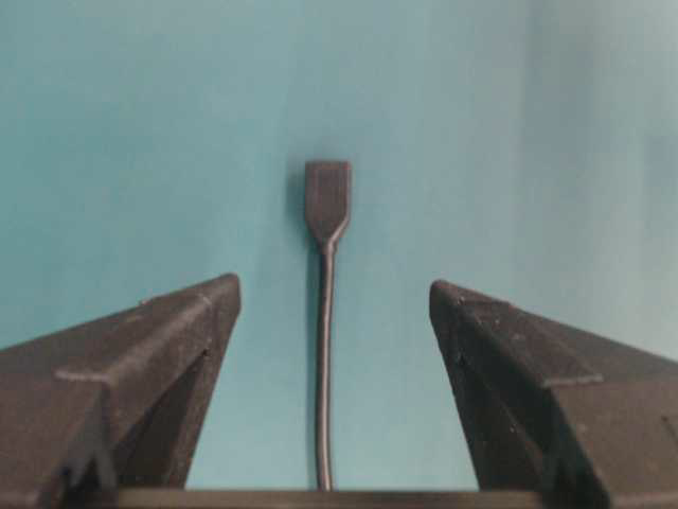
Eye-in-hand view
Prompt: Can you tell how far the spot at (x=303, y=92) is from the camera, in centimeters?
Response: Estimated at 26.5 cm.

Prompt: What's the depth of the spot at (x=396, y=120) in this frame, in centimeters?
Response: That's 26.6 cm.

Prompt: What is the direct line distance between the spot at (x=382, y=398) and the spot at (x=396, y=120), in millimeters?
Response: Close to 107 mm.

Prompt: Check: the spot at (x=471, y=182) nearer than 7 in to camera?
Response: No.

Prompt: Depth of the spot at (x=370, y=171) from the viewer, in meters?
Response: I'd estimate 0.263 m.

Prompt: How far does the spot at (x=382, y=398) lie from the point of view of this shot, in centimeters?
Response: 25.2 cm, roughly.

